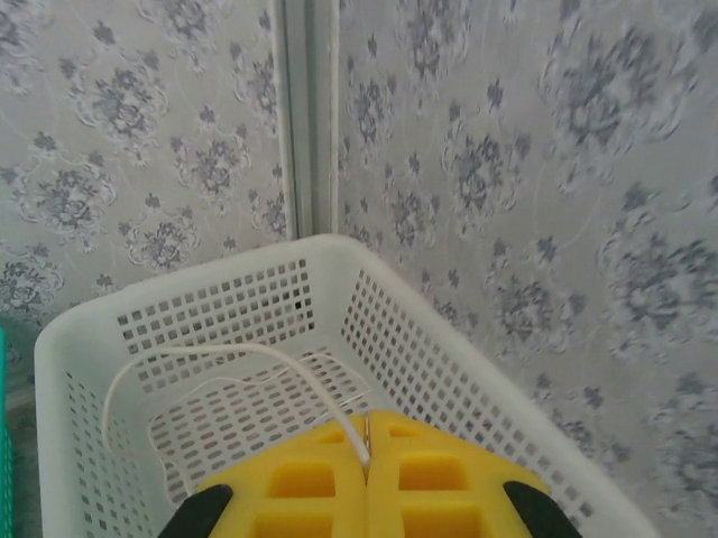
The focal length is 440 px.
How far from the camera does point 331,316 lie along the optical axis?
1.442ft

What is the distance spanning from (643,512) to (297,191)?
35.6 centimetres

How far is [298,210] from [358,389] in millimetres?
184

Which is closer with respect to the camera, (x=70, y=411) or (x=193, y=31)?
(x=70, y=411)

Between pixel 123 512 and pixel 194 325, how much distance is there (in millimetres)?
152

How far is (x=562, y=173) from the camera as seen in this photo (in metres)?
0.213

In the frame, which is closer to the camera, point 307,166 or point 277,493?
point 277,493

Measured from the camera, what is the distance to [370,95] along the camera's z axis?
330 millimetres

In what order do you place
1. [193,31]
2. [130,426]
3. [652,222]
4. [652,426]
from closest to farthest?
[652,222] < [652,426] < [193,31] < [130,426]

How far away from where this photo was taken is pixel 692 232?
0.172 m

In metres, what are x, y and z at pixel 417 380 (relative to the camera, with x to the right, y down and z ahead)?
(0.047, 0.091, 0.357)

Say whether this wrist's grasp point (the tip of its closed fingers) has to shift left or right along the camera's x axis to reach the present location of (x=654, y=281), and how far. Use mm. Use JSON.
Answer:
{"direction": "right", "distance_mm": 128}

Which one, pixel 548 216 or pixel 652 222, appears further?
pixel 548 216

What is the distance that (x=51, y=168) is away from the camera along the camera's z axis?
31.7 cm

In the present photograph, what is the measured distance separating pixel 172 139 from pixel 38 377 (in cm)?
19.7

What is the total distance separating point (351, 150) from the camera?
0.379m

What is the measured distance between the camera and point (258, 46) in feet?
1.139

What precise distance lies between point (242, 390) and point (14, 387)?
20.3cm

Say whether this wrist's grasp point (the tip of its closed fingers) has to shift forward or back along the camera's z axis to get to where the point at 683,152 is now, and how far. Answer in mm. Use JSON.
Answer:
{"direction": "forward", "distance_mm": 73}

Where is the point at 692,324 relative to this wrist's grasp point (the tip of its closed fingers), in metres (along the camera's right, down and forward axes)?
(0.138, -0.012, 0.089)

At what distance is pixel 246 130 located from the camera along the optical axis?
38.1cm

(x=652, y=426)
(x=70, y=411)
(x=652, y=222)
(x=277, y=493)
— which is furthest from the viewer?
(x=70, y=411)

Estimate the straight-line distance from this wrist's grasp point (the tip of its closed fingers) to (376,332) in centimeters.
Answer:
30.3

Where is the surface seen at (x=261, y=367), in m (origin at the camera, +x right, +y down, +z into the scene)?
(-0.093, 0.092, 0.414)

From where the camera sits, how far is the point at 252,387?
39.8 centimetres

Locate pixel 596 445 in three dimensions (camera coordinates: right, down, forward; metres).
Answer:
(0.134, 0.100, 0.246)

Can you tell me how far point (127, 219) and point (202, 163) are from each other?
0.259 feet
